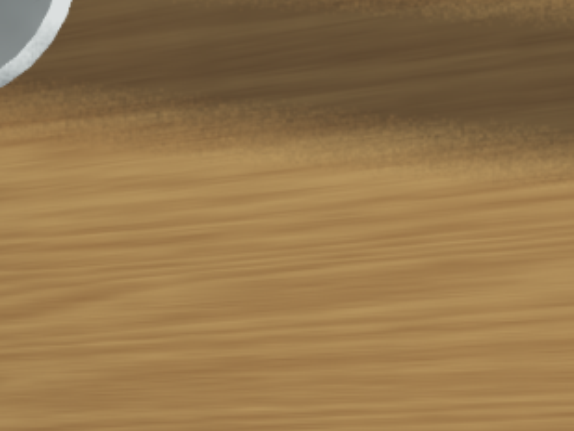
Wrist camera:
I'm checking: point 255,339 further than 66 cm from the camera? Nope
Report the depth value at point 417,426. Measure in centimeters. 41 cm
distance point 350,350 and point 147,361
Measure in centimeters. 8 cm
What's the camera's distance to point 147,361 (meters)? 0.39 m
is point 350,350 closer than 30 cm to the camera Nope
